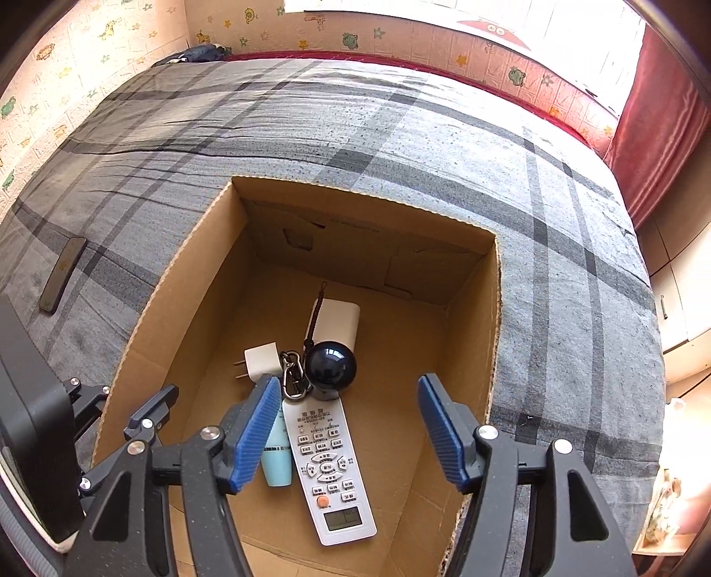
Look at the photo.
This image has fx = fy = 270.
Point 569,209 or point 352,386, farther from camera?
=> Point 569,209.
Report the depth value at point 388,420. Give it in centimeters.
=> ~22.3 centimetres.
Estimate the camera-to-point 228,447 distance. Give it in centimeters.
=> ~7.0 centimetres.
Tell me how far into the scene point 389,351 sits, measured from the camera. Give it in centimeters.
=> ~25.1 centimetres.
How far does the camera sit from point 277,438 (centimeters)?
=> ~19.2 centimetres.
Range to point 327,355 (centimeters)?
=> ~18.6 centimetres.
